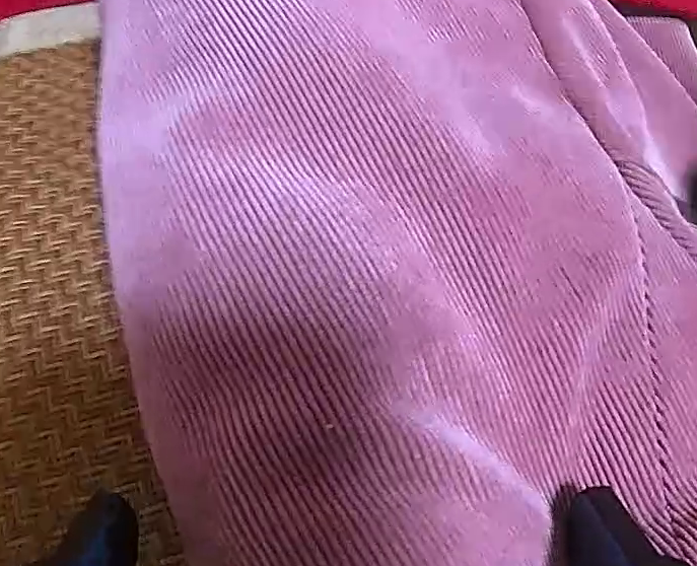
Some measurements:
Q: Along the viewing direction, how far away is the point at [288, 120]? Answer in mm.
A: About 119 mm
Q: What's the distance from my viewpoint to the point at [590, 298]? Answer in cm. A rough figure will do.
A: About 12 cm
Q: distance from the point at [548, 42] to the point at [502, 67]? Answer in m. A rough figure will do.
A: About 0.02 m
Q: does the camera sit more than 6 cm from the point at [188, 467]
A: Yes
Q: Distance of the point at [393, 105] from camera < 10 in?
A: Yes
